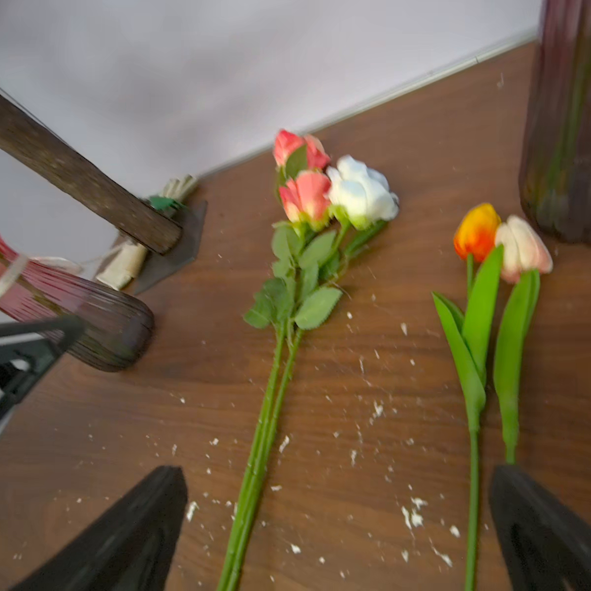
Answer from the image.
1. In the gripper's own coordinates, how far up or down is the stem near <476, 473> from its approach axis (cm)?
The gripper should go 9.8 cm down.
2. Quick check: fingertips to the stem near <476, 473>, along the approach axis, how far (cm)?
Approx. 8.0 cm.
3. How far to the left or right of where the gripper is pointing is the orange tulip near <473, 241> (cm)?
From here, 11.5 cm right.
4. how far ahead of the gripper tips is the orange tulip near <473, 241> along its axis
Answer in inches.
It's 7.8 in.
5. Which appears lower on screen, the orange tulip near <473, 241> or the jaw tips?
The jaw tips are lower in the picture.
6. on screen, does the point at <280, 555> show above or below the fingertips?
In the 2D image, the point at <280, 555> is below the fingertips.
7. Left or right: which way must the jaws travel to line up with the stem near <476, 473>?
Right!
